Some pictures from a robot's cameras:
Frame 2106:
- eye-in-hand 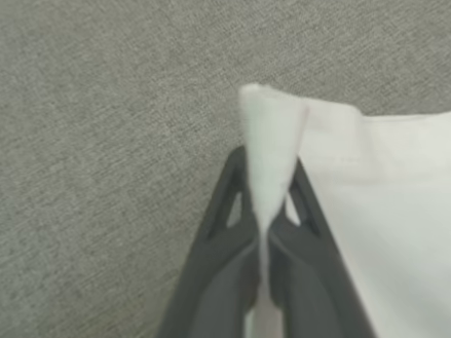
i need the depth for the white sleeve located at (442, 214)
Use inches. Roughly 6.0 in.
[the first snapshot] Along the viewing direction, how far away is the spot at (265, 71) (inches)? Roughly 7.3 in.
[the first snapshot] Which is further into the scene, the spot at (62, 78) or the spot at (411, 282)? The spot at (62, 78).
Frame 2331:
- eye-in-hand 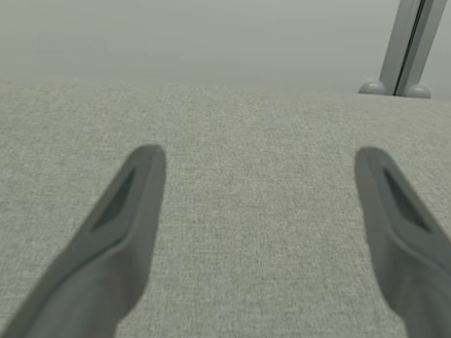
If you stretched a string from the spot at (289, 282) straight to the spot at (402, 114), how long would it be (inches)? Roughly 8.6 in.
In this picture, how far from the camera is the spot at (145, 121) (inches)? Roughly 14.5 in.
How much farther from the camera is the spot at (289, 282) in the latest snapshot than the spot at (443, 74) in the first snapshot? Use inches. 2.8 in.
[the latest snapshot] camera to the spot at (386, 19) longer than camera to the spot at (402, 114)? Yes.
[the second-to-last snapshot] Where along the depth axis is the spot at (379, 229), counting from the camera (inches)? Roughly 5.9 in.
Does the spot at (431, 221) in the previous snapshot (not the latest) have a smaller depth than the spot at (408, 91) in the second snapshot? Yes.
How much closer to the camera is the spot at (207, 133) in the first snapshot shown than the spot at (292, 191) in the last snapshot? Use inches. 4.8 in.
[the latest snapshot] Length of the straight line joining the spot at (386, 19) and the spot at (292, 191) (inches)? Roughly 19.2 in.
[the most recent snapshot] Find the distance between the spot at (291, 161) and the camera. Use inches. Roughly 13.1 in.
